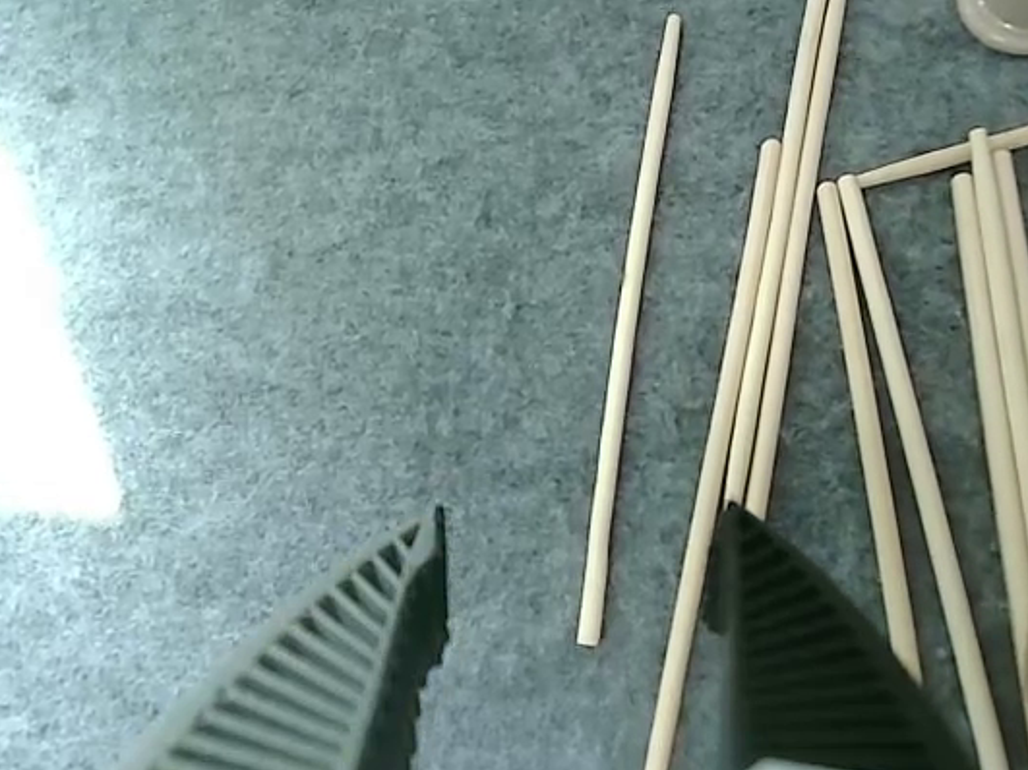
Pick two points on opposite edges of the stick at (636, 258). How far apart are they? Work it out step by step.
True size ≈ 19.3 cm
Endpoints: (586, 645), (669, 16)
Size in pixels = √((669 − 586)² + (645 − 16)²) = 634 px
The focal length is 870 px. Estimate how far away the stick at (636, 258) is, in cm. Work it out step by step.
Distance from the camera = focal length × true size / size in pixels = 870 × 19.3 / 634 = 26.5 cm
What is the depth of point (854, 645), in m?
0.10
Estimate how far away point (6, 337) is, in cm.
28.7
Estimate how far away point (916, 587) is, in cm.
22.2
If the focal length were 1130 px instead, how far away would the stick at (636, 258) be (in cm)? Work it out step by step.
Distance from the camera = focal length × true size / size in pixels = 1130 × 19.3 / 634 = 34.4 cm
